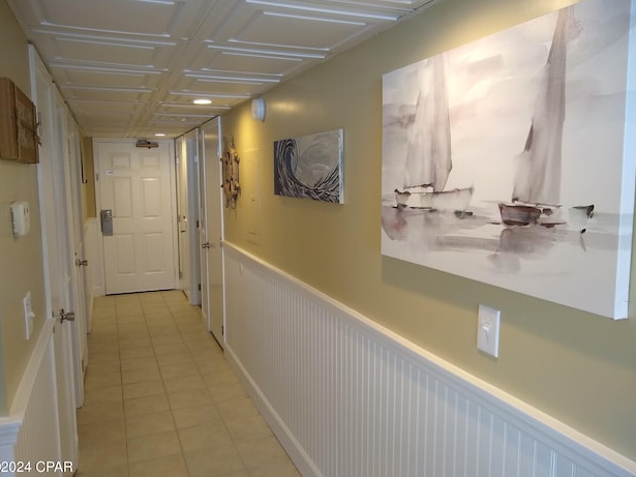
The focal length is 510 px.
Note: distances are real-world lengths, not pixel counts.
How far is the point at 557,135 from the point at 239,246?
3.04 meters

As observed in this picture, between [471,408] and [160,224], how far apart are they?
592cm

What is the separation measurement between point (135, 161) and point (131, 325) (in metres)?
2.28

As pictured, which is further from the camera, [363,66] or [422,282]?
[363,66]

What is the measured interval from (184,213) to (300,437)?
4.15 meters

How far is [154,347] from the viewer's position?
4671 millimetres

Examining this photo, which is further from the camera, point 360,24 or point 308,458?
point 308,458

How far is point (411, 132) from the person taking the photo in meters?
1.61

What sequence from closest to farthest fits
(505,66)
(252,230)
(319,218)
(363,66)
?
(505,66), (363,66), (319,218), (252,230)

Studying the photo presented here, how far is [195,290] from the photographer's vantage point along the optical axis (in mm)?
6111

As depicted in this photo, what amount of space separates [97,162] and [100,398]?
367cm

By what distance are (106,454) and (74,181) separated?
219 centimetres

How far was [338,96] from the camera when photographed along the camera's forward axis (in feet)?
7.12

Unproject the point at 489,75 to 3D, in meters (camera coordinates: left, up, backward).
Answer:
(-0.43, 0.41, -1.28)

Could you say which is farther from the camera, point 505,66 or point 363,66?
point 363,66

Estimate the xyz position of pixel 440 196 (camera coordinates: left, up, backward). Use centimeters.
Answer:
(-35, 12, -148)

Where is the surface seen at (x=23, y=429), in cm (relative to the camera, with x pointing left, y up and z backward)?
(82, -53, -142)

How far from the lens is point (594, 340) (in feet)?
3.49

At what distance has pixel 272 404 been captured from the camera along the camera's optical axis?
3.16 meters

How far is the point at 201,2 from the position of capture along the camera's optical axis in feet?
5.11

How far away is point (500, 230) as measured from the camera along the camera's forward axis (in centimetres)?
126

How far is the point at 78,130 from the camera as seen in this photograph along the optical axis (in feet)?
16.4

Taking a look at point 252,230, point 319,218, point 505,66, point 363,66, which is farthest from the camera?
point 252,230
